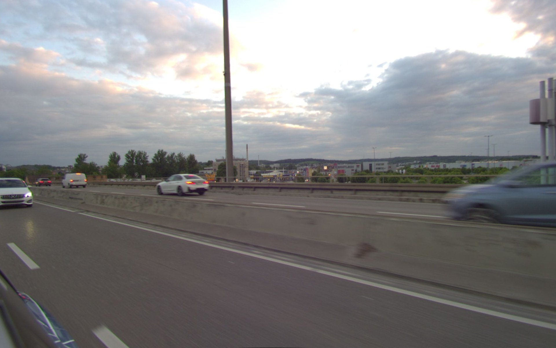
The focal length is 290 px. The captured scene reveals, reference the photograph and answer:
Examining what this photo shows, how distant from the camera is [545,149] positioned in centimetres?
4845

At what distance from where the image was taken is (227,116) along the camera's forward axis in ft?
98.4

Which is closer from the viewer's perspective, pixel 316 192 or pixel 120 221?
pixel 120 221

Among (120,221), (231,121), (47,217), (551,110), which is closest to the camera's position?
(120,221)

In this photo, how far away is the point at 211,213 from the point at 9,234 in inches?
212

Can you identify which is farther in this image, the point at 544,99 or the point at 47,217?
the point at 544,99

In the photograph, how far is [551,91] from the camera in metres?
46.8

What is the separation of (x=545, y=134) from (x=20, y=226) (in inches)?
2635

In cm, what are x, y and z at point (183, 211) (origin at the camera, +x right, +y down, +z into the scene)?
(-286, 118, 912)

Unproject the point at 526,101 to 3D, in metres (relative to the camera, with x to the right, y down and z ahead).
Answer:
(43.59, -11.91, 49.92)

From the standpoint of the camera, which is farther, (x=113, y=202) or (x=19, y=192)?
(x=19, y=192)

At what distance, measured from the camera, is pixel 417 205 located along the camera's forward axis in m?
11.8

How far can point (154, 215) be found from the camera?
10152mm

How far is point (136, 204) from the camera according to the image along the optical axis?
11.3 metres

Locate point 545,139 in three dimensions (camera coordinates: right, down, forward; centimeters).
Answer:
(4560, -546, 4842)

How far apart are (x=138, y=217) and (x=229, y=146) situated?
66.2 feet

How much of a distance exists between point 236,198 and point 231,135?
46.9ft

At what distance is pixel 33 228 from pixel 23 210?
687 cm

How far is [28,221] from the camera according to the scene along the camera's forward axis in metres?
10.1

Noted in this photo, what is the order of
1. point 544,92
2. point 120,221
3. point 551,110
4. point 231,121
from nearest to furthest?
1. point 120,221
2. point 231,121
3. point 551,110
4. point 544,92

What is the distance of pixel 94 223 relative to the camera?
31.3ft

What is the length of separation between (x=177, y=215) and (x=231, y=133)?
70.7ft

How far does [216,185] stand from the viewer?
18.6 meters
